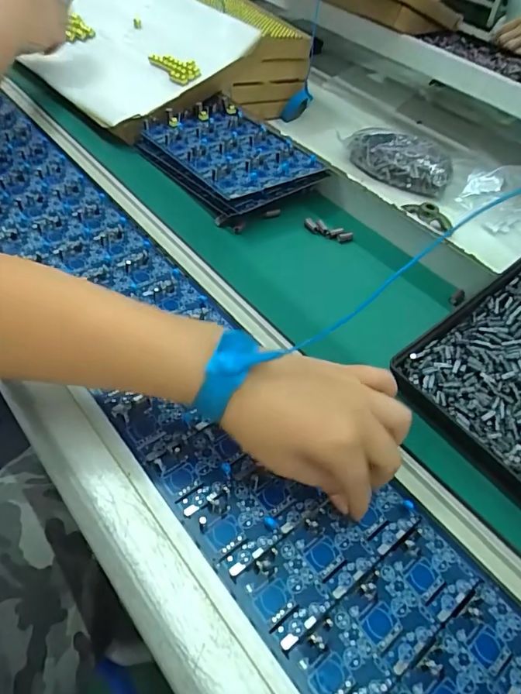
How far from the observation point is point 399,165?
2.624 feet

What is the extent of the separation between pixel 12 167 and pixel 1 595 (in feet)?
1.493

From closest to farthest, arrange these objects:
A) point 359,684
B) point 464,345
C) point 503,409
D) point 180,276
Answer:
1. point 359,684
2. point 503,409
3. point 464,345
4. point 180,276

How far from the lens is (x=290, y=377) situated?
28.7cm

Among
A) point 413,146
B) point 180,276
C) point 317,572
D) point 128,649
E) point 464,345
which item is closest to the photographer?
point 317,572

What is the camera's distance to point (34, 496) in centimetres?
44.8

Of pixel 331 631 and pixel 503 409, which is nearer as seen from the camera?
pixel 331 631

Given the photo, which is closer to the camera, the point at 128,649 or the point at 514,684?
the point at 514,684

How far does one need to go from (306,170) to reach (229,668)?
0.463 m

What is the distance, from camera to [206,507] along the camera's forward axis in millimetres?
319

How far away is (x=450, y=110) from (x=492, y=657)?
117.6 centimetres

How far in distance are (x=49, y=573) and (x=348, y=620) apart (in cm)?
27.6

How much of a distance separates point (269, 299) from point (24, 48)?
17.83 inches

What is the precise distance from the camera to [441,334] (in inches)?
15.48

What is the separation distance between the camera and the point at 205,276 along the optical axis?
18.25 inches

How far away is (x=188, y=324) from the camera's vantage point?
0.300m

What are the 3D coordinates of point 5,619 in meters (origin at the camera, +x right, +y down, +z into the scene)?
(-0.208, 0.223, 0.384)

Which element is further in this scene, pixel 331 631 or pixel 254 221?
pixel 254 221

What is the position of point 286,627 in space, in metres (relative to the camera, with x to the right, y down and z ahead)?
(0.015, 0.166, 0.277)

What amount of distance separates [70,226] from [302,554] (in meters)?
0.395

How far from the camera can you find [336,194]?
1.762 feet

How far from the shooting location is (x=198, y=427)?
1.184 feet

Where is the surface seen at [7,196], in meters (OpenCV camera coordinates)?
(-0.277, -0.165, 0.514)
